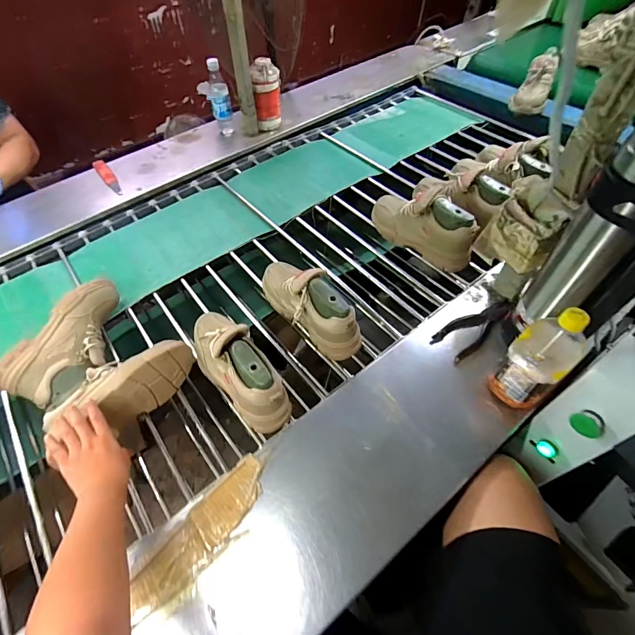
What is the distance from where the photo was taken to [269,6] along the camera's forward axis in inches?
59.58

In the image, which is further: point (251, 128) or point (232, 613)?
point (251, 128)

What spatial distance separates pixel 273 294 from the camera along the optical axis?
31.73 inches

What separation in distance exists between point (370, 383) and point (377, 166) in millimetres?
869

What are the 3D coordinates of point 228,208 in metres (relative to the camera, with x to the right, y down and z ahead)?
(-0.272, -0.330, 1.099)

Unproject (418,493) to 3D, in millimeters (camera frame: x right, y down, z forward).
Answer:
(151, 266, 560)

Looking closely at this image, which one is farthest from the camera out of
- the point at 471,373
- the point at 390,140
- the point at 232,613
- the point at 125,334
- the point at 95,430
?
the point at 390,140

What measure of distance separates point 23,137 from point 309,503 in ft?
4.950

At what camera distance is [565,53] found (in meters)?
1.982

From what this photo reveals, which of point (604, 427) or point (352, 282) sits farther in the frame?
point (352, 282)

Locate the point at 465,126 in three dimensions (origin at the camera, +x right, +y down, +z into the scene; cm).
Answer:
(54.6, -71.0, 139.4)

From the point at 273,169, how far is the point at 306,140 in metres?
0.228

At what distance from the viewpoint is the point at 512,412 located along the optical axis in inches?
25.67

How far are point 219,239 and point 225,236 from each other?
2.0cm

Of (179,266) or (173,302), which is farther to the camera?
(173,302)

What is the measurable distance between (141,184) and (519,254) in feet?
3.547

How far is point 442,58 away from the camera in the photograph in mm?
1776

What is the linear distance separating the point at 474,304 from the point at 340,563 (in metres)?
0.554

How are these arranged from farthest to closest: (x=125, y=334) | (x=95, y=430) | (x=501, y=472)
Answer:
(x=125, y=334)
(x=501, y=472)
(x=95, y=430)

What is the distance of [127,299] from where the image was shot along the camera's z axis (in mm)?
867

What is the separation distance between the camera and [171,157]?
48.46 inches

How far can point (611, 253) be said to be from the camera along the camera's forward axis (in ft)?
1.686

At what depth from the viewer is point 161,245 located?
100.3cm
